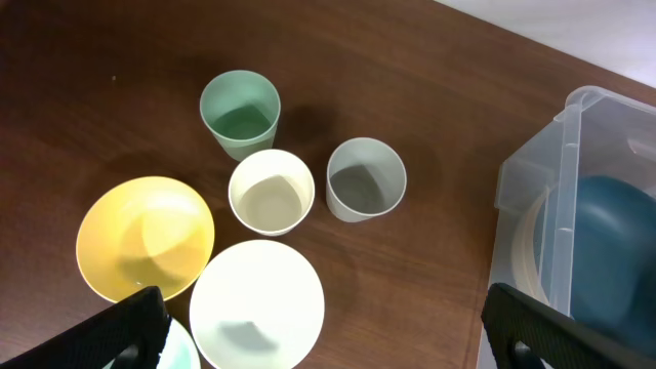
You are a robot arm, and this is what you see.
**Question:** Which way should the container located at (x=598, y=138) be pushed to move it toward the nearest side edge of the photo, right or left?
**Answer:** Right

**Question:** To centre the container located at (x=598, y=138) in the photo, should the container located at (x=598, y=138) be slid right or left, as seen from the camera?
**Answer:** Left

